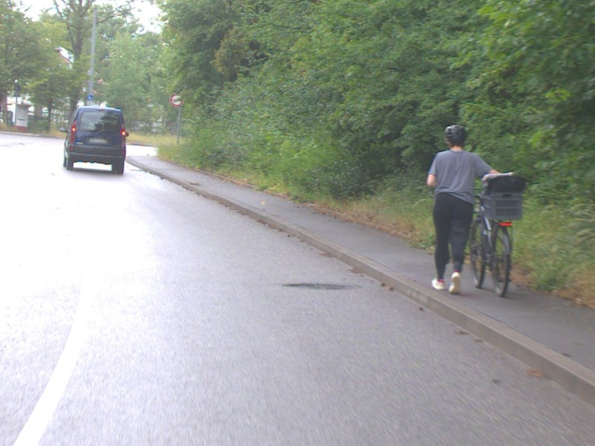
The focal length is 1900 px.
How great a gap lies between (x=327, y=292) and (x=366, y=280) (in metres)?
1.40

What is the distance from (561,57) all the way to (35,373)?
6879 mm

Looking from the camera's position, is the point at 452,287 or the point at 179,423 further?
the point at 452,287

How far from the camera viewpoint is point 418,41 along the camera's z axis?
2734cm

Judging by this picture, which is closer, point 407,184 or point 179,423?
point 179,423

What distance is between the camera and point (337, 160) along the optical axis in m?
38.1

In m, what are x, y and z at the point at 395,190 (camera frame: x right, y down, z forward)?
(1.66, -0.55, 32.18)

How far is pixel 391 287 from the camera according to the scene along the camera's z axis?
63.2ft

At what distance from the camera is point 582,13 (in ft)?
57.7

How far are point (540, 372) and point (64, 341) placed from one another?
367cm

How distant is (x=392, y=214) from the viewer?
98.1 feet

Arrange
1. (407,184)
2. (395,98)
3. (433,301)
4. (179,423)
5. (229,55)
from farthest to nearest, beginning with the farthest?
1. (229,55)
2. (407,184)
3. (395,98)
4. (433,301)
5. (179,423)

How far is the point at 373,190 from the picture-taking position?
35819 millimetres

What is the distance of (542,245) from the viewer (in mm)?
20482

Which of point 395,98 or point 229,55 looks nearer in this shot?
point 395,98

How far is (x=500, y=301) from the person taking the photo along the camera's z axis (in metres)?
16.8

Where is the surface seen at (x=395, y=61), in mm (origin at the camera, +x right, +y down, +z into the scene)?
(1440, -2366, 27914)

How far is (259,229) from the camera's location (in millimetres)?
28512

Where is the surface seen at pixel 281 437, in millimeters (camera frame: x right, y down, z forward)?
(-81, 1123, 10038)

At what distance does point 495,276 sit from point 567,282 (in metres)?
0.71

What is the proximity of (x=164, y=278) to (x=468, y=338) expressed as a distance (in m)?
5.94

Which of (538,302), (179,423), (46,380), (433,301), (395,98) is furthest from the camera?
(395,98)

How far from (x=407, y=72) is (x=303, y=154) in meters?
14.9
